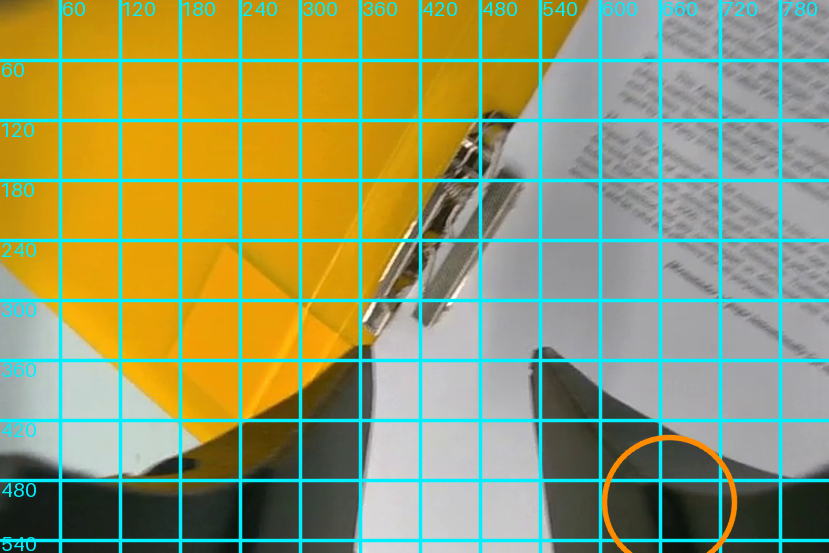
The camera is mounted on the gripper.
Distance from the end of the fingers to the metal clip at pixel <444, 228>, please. about 9.1 cm
